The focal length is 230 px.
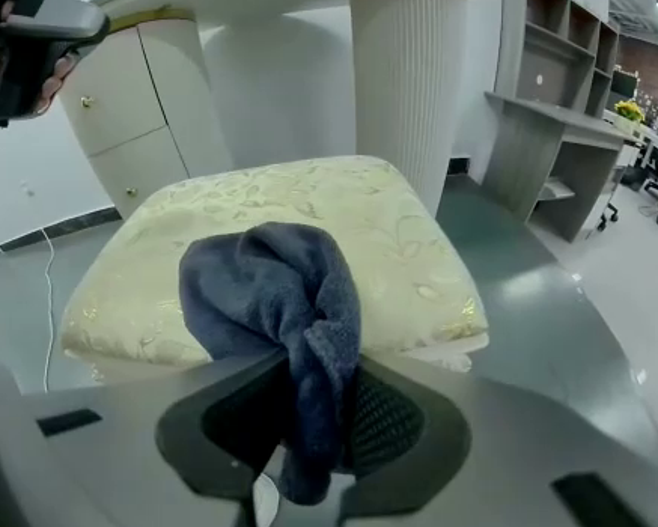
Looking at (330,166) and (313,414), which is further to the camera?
(330,166)

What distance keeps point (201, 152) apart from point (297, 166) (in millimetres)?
400

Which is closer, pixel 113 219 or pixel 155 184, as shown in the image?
pixel 155 184

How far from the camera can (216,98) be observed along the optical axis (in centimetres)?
70.2

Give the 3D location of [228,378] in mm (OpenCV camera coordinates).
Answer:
(-35, 42, 74)

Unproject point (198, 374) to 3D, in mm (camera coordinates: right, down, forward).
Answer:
(-47, 42, 73)

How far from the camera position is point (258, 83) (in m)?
0.691

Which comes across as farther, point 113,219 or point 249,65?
point 113,219

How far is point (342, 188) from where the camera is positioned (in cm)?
20.6

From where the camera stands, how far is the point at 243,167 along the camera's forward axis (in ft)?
3.084

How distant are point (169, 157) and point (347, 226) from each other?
500 millimetres

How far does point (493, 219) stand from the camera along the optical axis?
83.9 centimetres

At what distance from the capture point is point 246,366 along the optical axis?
0.278 ft

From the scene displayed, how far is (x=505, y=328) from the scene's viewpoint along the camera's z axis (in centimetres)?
54.6

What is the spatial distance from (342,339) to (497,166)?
1.317m

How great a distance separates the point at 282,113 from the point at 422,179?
0.625 metres

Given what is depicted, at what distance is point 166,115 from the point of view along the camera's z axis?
360mm
